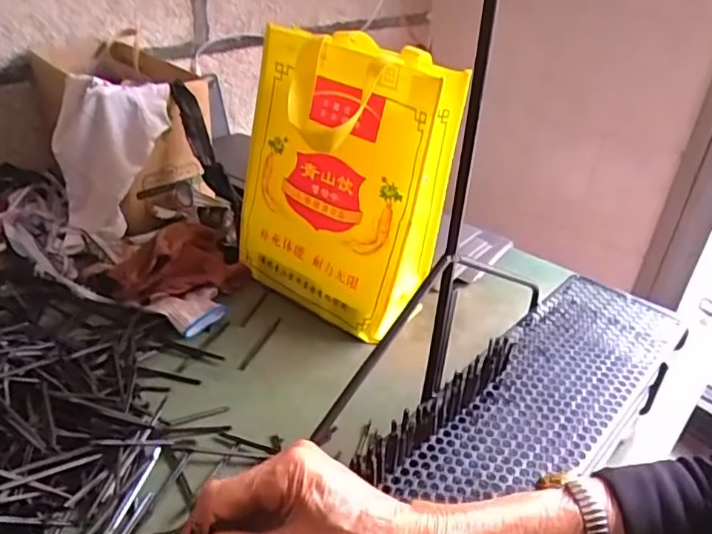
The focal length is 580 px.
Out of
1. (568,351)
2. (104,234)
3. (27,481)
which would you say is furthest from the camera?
(104,234)

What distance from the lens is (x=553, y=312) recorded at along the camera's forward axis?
2.202 feet

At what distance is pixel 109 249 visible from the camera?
0.84 metres

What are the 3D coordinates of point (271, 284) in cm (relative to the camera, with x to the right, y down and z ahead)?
(-12.4, 2.6, 84.5)

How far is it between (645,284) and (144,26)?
1.35 meters

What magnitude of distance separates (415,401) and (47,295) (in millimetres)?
537

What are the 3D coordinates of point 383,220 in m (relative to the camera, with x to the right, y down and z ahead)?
(0.033, -0.057, 0.698)

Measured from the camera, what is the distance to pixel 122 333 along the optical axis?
74.0 centimetres

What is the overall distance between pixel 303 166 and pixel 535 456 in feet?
1.48

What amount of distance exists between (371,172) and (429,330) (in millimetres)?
235

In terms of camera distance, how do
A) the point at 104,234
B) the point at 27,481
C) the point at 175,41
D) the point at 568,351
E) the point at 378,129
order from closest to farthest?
the point at 27,481, the point at 568,351, the point at 378,129, the point at 104,234, the point at 175,41

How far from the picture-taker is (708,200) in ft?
4.59

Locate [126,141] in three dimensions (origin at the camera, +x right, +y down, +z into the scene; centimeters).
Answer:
(-33.3, -18.2, 83.4)

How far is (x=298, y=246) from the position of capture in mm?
786

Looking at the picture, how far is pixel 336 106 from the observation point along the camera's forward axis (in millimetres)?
709

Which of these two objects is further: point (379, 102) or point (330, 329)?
point (330, 329)

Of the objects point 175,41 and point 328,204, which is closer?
point 328,204

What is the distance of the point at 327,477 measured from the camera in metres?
0.32

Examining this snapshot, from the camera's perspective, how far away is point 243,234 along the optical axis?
854 mm

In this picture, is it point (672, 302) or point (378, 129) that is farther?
point (672, 302)

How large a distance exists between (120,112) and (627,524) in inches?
30.49

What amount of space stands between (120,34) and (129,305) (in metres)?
0.58

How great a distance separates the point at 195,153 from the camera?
91.4cm
